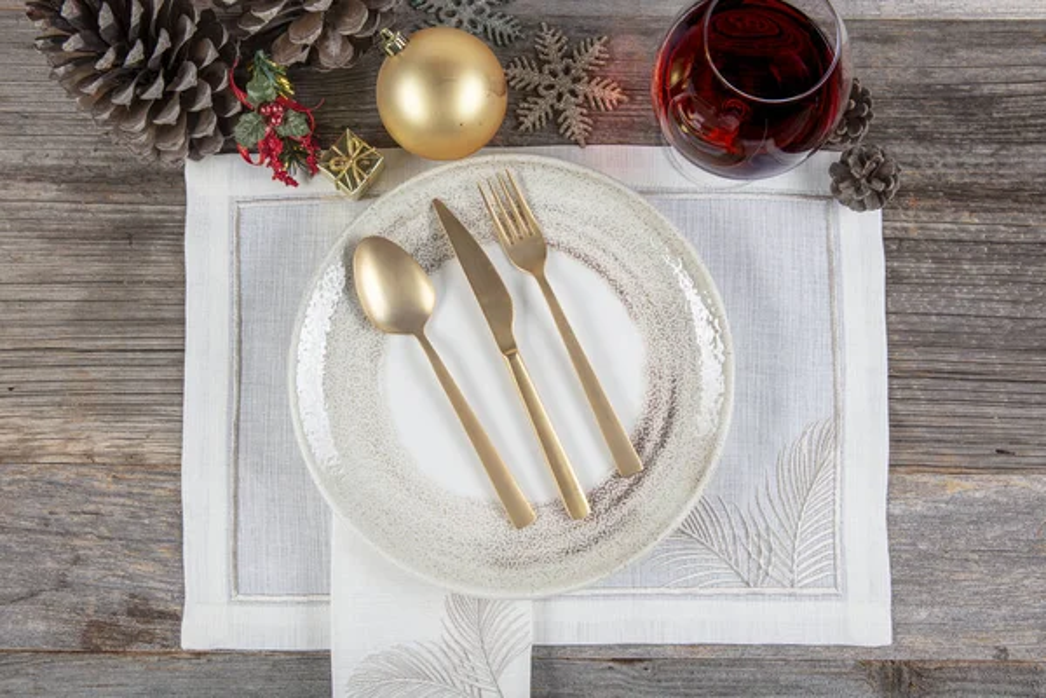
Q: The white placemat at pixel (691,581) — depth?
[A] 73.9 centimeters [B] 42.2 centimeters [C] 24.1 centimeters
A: [A] 73.9 centimeters
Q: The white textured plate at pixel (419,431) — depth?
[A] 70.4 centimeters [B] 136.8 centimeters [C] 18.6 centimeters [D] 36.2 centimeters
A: [A] 70.4 centimeters
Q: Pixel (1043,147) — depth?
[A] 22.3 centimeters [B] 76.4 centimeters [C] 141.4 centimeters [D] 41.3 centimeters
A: [B] 76.4 centimeters
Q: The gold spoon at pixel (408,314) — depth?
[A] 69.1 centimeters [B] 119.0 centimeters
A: [A] 69.1 centimeters
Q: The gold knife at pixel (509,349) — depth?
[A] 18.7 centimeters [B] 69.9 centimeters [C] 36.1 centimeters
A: [B] 69.9 centimeters
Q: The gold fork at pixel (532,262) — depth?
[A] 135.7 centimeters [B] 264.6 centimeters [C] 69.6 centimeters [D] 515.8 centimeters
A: [C] 69.6 centimeters
